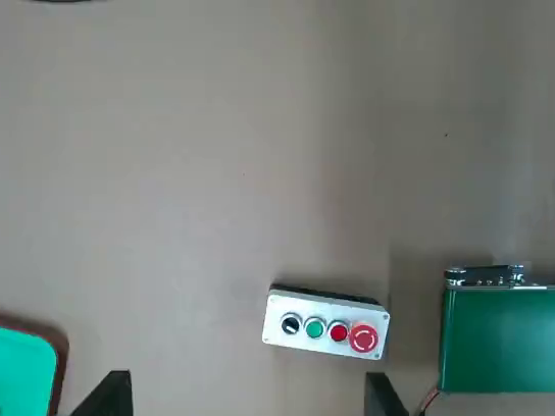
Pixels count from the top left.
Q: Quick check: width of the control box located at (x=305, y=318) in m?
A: 0.083 meters
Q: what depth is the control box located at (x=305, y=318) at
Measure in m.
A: 0.546 meters
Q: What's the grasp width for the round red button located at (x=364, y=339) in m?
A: 0.037 meters
